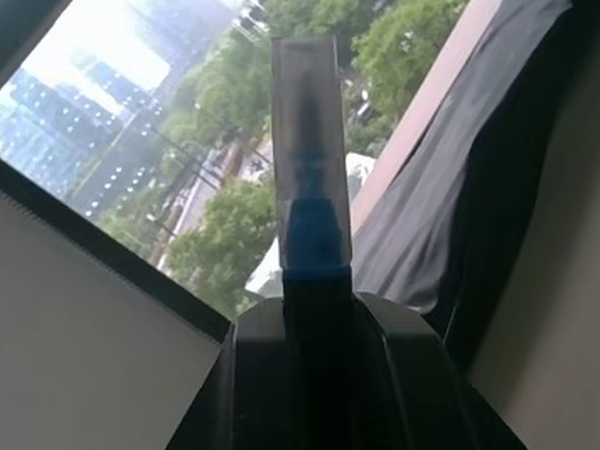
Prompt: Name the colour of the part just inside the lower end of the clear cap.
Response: It is blue.

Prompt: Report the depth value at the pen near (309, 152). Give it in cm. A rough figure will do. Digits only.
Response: 9

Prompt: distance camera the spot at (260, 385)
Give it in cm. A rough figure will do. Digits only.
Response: 7

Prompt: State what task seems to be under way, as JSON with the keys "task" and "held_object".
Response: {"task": "holding or moving an object with the gripper", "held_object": "slim pen-like item with a clear cap"}

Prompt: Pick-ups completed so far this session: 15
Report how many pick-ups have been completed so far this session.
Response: 15 pick-ups

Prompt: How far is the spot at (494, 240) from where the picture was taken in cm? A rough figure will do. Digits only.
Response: 40

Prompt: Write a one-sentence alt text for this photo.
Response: A gripper holds up a slim, clear-capped item in front of a window overlooking trees and city buildings.

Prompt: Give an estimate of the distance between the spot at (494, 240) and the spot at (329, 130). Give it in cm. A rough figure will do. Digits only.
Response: 32

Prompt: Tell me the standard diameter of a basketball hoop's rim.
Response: A standard basketball rim is 18 inches (about 46 cm) in diameter.

